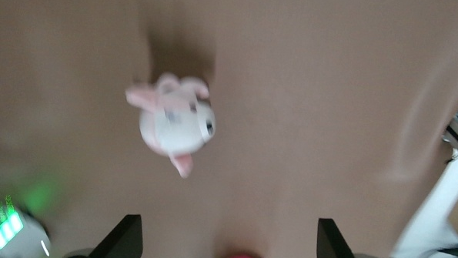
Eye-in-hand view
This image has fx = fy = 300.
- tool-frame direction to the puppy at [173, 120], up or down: up
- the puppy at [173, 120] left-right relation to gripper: left
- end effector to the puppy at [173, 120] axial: 298mm
